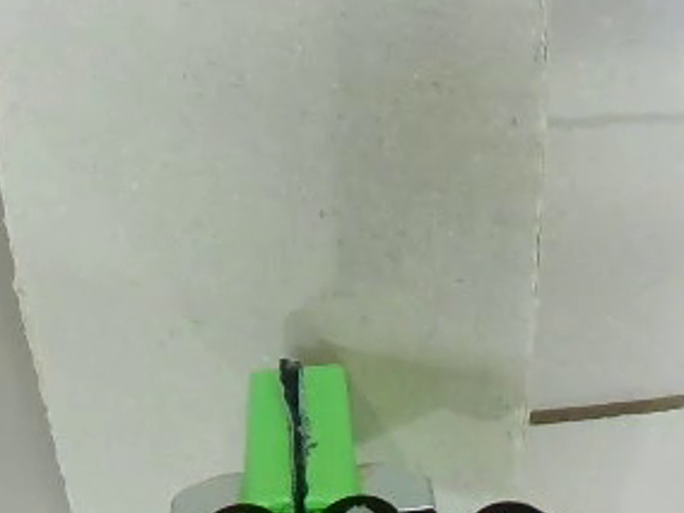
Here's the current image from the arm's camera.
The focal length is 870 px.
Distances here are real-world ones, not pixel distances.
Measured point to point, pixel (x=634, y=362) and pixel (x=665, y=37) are 10 cm apart.
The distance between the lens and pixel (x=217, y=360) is 17 cm.
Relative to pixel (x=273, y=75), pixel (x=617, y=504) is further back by 16 cm.
